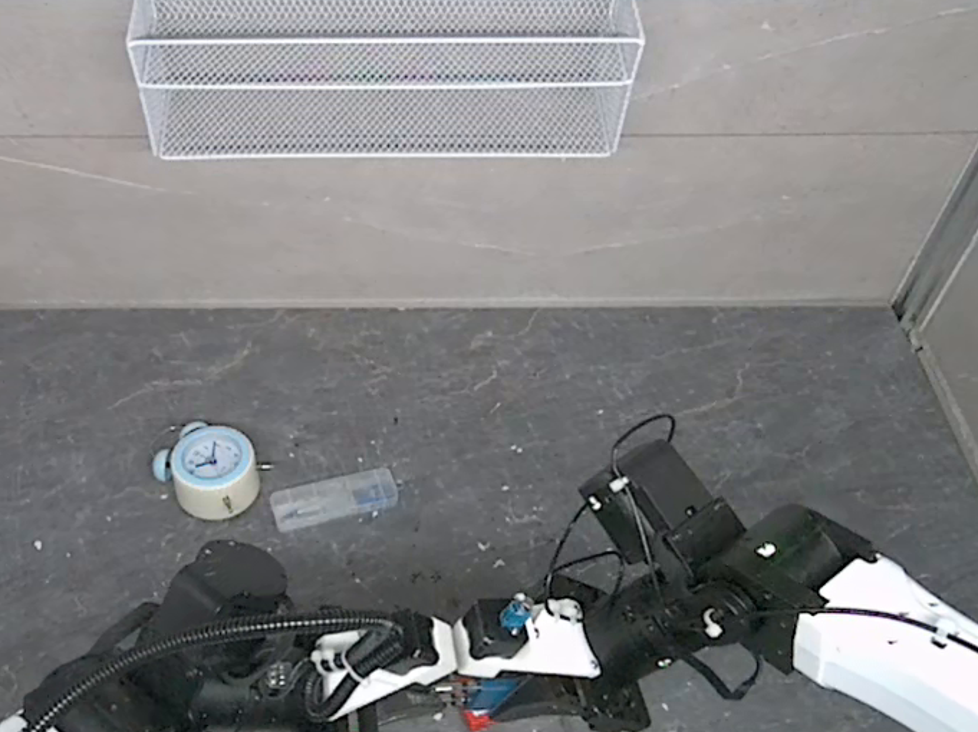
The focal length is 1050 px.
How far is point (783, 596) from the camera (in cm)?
54.9
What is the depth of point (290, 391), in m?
1.16
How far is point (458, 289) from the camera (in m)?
1.26
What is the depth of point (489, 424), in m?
1.13
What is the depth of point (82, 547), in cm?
103.1
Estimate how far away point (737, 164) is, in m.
1.12
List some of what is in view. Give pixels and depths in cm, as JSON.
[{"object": "white wire basket", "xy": [481, 78], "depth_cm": 95.6}]
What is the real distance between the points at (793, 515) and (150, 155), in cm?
64.4
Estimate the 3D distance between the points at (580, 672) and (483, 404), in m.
0.50
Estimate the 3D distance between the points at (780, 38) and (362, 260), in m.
0.49
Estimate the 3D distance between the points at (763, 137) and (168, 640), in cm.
83.0
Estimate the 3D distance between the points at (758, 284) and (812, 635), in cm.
80.1
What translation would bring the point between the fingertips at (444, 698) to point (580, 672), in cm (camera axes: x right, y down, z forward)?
8.2, -3.4, -6.2
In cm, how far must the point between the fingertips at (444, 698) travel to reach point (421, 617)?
12.8
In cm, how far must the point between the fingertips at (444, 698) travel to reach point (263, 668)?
15.6
